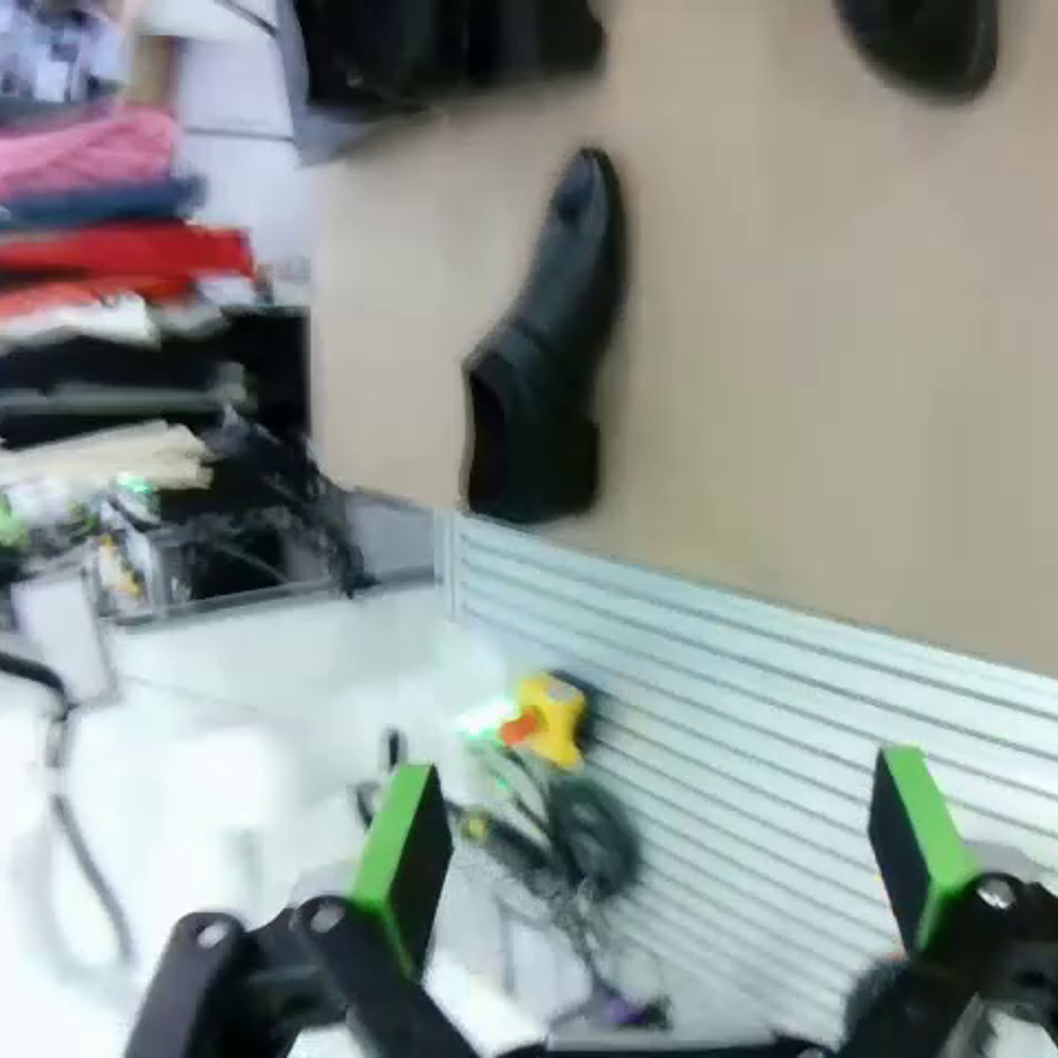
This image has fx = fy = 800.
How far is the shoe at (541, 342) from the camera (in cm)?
57.3
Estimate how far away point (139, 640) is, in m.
1.105
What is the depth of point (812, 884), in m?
0.681
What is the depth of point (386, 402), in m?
0.805
